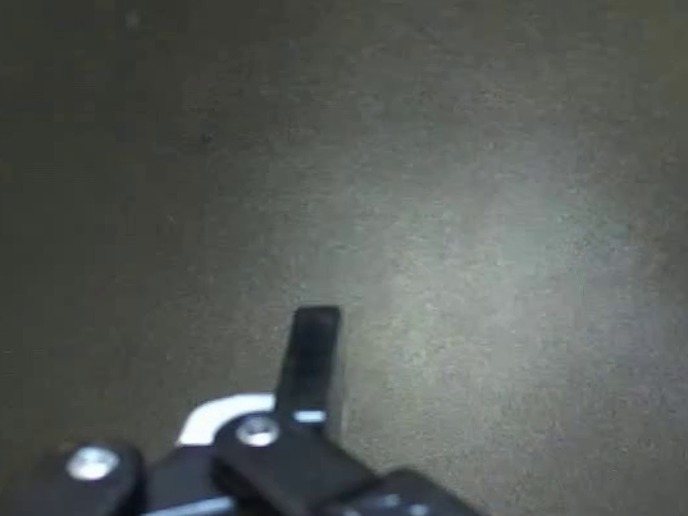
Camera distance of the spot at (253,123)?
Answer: Somewhere near 14.4 inches.
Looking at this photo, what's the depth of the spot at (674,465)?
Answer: Somewhere near 16.7 inches.
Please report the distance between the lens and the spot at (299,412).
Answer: Looks like 4.9 inches.
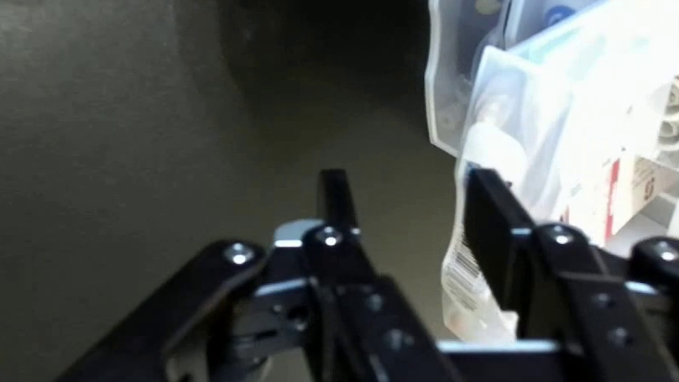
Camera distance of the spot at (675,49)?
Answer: Somewhere near 8.7 inches.
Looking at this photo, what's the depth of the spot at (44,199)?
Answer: Somewhere near 9.9 inches.
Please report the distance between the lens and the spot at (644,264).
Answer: Looks like 5.0 inches.
